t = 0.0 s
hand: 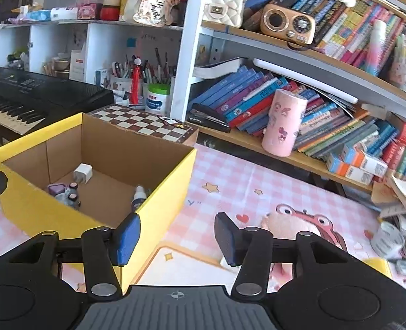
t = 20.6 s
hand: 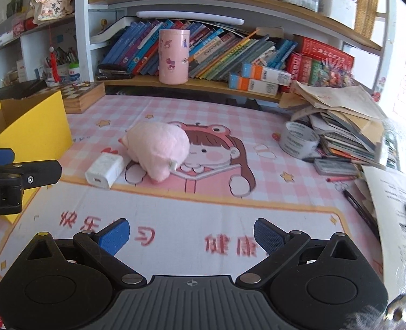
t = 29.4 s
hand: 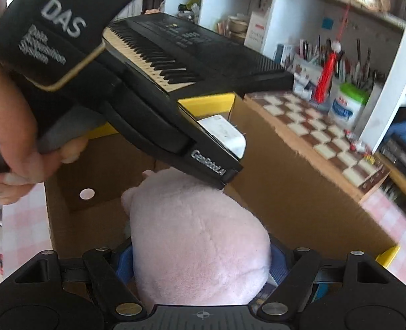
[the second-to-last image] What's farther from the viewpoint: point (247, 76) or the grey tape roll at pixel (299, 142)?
point (247, 76)
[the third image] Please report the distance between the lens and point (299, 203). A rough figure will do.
roughly 227 millimetres
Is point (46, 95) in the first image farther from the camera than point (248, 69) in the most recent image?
yes
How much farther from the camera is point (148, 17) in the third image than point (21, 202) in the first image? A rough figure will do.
752 millimetres
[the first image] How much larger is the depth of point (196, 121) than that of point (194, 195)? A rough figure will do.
roughly 227 millimetres
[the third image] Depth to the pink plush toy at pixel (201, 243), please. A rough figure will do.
roughly 99 millimetres
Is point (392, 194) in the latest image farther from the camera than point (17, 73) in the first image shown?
no
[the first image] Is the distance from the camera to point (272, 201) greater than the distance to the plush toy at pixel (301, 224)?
yes
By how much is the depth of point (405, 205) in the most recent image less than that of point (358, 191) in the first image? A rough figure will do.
249 millimetres
